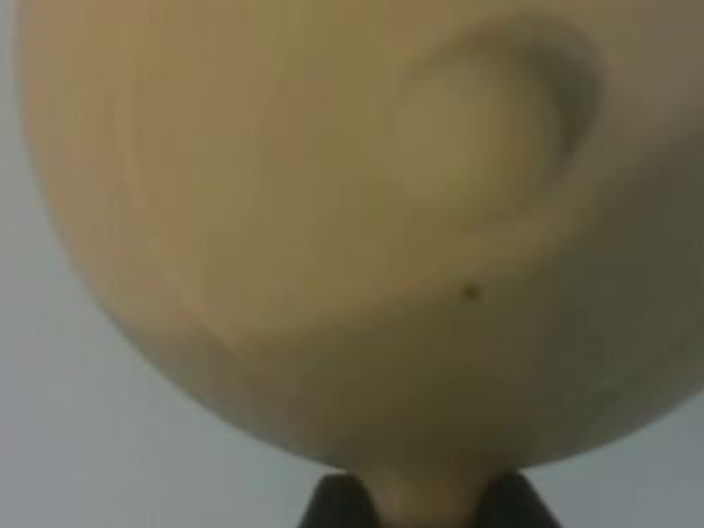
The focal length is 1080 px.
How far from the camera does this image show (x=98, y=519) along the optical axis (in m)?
0.326

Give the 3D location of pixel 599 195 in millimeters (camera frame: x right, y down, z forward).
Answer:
(22, -6, 94)

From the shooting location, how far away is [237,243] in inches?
3.79

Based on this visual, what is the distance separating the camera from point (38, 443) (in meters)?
0.316

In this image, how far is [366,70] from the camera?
0.295 feet

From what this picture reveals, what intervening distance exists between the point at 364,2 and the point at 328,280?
0.024 metres

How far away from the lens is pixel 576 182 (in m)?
0.093

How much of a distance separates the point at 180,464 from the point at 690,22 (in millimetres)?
259

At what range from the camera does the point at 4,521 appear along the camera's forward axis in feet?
1.054

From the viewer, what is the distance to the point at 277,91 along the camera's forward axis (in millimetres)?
91

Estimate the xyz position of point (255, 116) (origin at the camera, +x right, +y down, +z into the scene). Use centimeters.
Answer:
(-0.8, -1.2, 9.2)

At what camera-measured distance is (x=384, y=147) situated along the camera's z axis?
92 mm

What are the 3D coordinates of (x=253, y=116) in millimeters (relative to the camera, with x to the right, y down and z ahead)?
(-8, -12, 92)

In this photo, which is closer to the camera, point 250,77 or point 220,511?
point 250,77

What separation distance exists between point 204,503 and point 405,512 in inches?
9.26

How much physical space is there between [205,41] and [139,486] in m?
0.252

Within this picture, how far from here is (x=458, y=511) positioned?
10.2cm

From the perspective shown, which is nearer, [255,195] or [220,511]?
[255,195]

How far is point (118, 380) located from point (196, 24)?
0.236 metres
